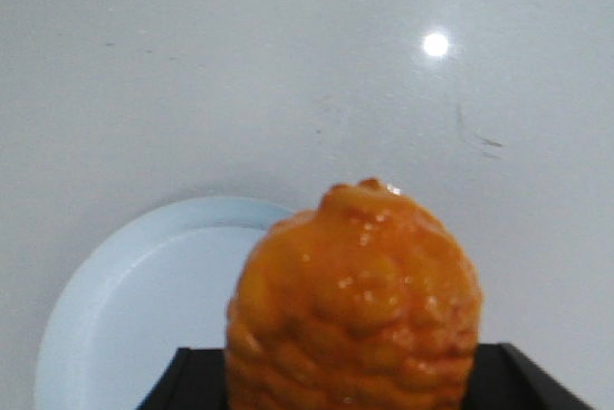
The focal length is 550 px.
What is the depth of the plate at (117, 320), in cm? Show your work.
Physical size ~ 15.2 cm
Edge pixels: (34, 406), (267, 202)
Size in the image = sqrt((267 - 34)**2 + (406 - 202)**2) = 310 px
Distance = focal length * physical size / size in the image = 550 * 15.2 / 310 = 27.0 cm
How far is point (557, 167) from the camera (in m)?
0.281
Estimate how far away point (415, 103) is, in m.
0.293
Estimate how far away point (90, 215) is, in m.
0.302
